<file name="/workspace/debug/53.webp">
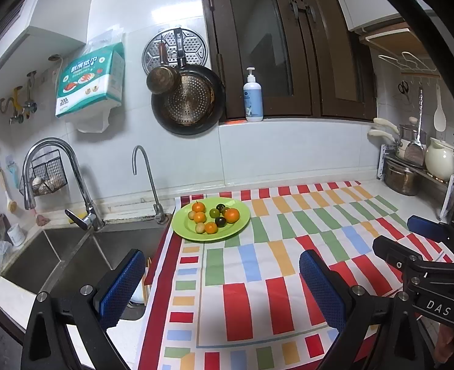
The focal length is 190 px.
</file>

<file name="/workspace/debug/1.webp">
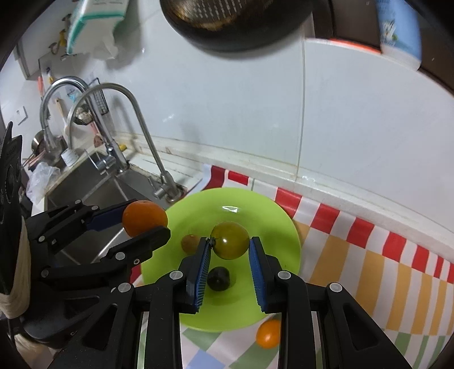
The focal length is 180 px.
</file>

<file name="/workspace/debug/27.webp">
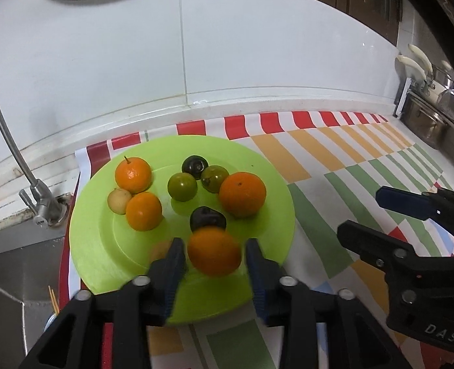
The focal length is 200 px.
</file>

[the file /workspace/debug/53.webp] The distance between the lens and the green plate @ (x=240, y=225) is 46.1cm.
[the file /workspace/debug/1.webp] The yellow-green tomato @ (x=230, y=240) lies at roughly 11.4cm from the camera.
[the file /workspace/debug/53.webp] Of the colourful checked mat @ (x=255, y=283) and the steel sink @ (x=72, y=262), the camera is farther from the steel sink.
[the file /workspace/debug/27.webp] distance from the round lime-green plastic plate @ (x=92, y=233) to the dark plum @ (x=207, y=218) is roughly 11.0cm
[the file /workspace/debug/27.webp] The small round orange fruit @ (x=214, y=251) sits 10.7cm from the camera.
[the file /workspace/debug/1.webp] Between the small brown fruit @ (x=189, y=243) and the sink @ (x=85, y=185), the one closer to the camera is the small brown fruit.
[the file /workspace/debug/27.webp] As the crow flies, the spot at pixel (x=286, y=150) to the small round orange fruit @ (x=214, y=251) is 21.3cm.
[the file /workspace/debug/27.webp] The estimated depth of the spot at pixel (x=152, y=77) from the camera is 23.0cm.
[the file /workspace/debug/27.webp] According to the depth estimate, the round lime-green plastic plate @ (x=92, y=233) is 15.2cm from the camera.
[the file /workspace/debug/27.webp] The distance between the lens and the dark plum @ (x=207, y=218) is 15.3cm.
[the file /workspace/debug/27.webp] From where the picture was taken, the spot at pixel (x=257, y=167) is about 21.9cm away.
